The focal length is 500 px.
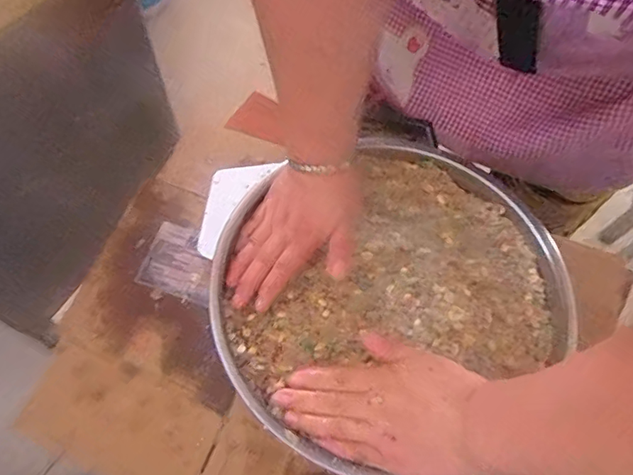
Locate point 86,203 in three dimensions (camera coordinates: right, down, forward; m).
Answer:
(-0.352, -0.052, 0.727)

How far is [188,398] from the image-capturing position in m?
0.490

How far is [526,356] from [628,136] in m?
0.239

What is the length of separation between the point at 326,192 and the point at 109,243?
0.270 m

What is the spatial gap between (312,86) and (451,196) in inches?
8.93

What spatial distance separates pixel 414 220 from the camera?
1.781 feet

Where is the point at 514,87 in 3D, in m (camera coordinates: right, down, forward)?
(0.215, -0.165, 0.571)

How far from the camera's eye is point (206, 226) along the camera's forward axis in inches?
22.51

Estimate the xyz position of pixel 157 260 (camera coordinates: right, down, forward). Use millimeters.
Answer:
(-182, 26, 550)

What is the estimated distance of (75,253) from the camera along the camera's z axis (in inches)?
29.48

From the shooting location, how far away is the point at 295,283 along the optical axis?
1.613 ft

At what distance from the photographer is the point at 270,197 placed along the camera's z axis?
504 millimetres

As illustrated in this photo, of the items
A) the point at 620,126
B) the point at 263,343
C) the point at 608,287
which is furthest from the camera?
the point at 608,287

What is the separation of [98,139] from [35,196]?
11.7cm

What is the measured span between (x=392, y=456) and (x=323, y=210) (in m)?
0.214

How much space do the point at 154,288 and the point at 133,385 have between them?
10.5 centimetres

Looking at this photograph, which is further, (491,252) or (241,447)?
(491,252)

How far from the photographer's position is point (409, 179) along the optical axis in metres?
0.555

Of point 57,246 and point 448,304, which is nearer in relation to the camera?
point 448,304

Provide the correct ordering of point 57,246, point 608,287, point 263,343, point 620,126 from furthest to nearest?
point 57,246, point 608,287, point 620,126, point 263,343

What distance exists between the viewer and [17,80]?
0.514 meters

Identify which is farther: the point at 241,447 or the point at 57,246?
the point at 57,246

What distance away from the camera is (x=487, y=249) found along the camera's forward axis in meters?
0.529
